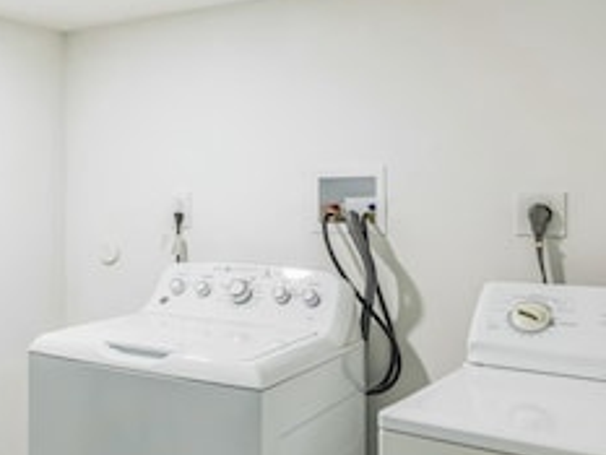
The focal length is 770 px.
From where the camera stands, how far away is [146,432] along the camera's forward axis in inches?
70.7

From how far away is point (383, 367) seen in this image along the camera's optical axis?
2.37m

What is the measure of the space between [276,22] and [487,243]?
91 centimetres

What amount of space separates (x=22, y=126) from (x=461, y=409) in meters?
1.83

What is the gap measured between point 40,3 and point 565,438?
1.90 meters

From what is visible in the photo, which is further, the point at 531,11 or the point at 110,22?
the point at 110,22

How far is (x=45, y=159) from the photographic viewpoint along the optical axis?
278 cm

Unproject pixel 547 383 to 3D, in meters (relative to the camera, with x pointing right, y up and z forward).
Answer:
(0.48, -0.32, 1.82)

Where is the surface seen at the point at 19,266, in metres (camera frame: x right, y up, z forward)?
(-1.03, -0.15, 2.67)

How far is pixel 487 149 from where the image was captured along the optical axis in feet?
7.36

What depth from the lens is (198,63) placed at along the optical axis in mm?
2594

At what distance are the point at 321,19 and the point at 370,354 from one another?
1.01m

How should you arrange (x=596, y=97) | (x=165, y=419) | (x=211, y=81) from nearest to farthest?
(x=165, y=419)
(x=596, y=97)
(x=211, y=81)

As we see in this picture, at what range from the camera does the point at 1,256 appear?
2.59 meters

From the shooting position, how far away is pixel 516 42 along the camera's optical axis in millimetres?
2202

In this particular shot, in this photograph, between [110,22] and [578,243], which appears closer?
[578,243]

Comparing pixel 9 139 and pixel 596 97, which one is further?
pixel 9 139

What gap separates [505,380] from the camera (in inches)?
72.1

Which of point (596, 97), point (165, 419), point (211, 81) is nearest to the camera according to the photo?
point (165, 419)

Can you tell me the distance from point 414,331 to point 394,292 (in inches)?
4.7

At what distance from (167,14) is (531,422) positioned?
1767 millimetres

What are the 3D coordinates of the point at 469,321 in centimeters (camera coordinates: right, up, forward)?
(42, -25, 230)

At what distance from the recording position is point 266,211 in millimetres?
2521
